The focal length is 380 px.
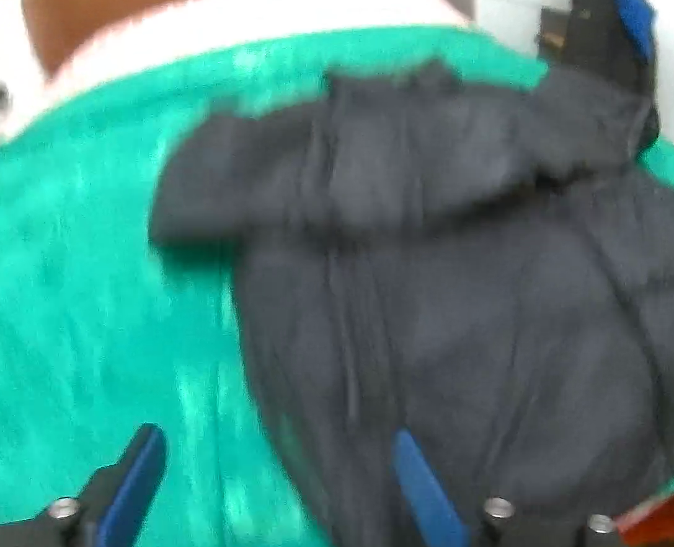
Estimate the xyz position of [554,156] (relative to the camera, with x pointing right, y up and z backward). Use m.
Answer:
(0.198, 0.111, -0.297)

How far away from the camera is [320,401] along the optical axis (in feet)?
0.619

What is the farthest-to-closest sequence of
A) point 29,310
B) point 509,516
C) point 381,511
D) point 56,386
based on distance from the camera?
point 29,310 → point 56,386 → point 381,511 → point 509,516

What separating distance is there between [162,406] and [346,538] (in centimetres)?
14.4

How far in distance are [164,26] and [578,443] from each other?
1.724 m

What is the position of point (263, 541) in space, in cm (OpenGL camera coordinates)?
(-3.4, -13.9, -16.2)

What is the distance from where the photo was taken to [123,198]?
15.55 inches

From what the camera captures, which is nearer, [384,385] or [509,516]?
[509,516]

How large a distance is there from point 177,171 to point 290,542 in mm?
333

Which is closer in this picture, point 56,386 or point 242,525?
point 242,525

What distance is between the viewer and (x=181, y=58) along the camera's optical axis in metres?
0.882

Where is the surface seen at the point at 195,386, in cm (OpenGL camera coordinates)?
(-9.1, -7.3, -22.9)

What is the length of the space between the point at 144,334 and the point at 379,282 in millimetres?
176

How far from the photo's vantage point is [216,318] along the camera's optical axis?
266 mm

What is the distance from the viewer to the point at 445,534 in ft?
0.240

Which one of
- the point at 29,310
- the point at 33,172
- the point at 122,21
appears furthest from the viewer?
the point at 122,21

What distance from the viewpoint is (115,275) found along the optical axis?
30.5cm

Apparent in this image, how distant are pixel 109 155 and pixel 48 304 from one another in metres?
0.300

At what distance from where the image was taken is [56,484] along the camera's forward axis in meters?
0.175

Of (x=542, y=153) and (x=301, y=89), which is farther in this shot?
(x=301, y=89)

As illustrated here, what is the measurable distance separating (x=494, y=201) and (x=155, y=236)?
0.275m

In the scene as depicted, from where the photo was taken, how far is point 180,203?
0.313 m

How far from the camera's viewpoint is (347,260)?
0.803 feet
